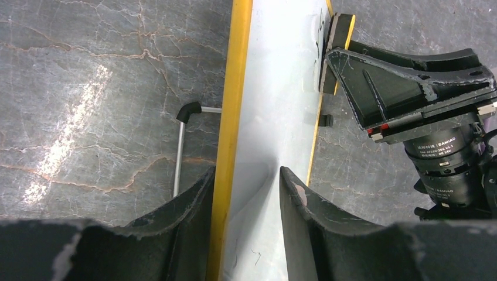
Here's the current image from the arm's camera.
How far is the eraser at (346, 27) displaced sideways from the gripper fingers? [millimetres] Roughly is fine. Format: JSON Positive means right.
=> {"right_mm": 83}
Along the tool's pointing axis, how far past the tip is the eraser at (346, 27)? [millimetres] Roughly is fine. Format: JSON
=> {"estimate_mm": 132}
